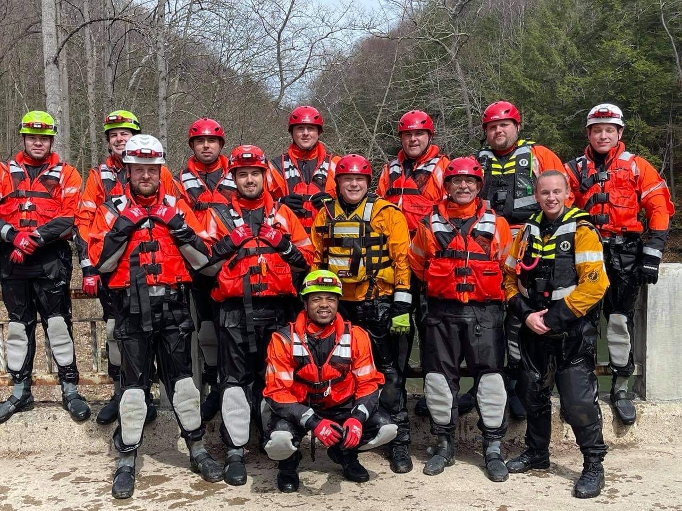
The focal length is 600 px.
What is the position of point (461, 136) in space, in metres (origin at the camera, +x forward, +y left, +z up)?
(19.98, -3.99, 3.93)

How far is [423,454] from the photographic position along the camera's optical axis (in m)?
5.41

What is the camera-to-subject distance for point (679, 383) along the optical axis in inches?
225

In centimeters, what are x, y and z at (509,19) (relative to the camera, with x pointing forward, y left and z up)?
(3546, -989, 1387)

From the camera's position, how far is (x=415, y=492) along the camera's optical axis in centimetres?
462

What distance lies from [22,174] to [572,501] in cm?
543

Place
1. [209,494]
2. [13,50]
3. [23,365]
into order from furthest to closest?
[13,50], [23,365], [209,494]

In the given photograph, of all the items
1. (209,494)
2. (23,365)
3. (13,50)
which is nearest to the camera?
(209,494)

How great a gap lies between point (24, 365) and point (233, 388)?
7.31ft

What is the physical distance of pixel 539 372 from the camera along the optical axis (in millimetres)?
4741

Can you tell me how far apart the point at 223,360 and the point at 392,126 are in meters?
15.1

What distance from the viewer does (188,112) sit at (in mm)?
13423

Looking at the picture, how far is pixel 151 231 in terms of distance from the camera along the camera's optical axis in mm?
4641

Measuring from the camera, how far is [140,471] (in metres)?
5.06

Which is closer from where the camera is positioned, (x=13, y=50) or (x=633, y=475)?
(x=633, y=475)

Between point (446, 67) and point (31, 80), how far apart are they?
1608 cm

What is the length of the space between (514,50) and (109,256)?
32.2 m

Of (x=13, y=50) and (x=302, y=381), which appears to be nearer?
(x=302, y=381)

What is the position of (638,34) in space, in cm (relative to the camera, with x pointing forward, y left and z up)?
(2954, -1453, 1080)

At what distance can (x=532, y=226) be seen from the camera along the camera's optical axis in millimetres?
4702

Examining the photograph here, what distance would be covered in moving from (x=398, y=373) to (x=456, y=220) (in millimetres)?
1399

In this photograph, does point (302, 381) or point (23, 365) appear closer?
point (302, 381)

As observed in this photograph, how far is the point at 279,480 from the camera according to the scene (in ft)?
15.5
